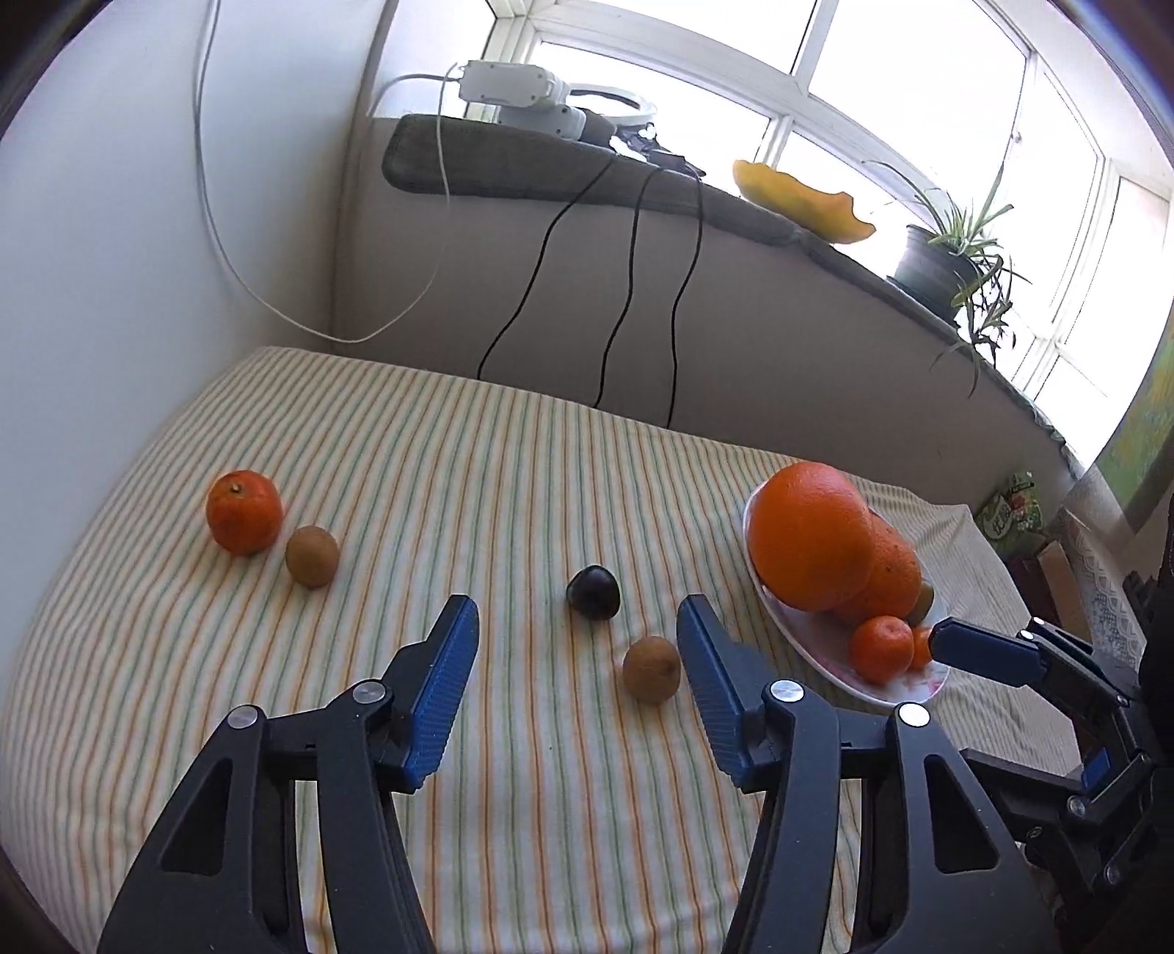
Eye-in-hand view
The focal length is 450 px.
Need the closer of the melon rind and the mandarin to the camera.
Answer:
the mandarin
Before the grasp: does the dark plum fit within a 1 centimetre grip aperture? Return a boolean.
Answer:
false
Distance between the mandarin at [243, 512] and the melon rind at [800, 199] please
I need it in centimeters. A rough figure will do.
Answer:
54 centimetres
